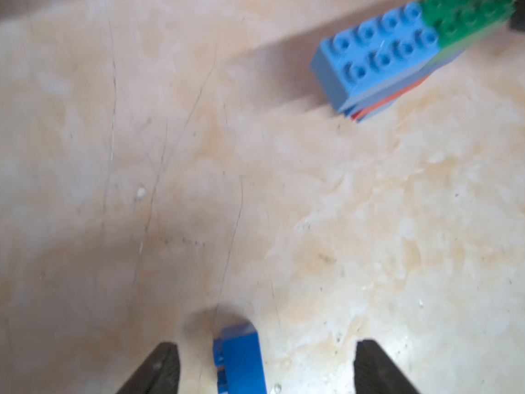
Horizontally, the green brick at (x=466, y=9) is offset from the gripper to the right.
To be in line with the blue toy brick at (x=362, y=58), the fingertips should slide 2.0 inches right.
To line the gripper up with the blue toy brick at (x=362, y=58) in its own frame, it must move 2.7 inches up.
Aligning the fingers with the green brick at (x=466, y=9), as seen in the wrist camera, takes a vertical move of 3.6 inches up.
